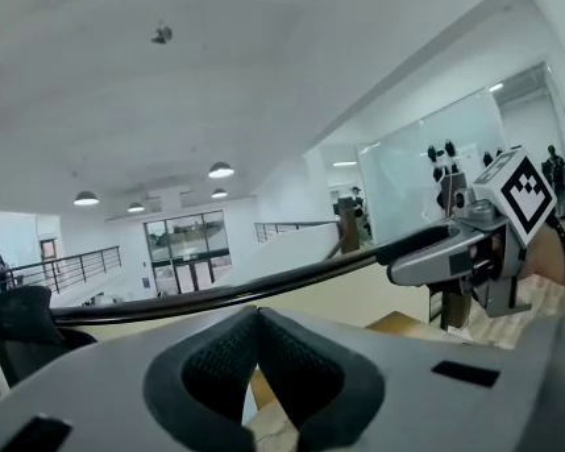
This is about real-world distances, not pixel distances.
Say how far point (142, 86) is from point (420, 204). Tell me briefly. roughly 5.25 m
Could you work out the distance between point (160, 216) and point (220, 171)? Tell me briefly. It comes to 3.70 m.
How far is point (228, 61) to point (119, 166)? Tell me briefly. About 4.30 m.
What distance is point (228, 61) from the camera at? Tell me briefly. About 2.36 m.
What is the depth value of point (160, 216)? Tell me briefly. Roughly 6.00 m from the viewpoint.
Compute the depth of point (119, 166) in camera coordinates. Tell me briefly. Roughly 4.26 m from the viewpoint.
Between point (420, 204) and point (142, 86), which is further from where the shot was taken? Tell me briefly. Point (420, 204) is deeper.
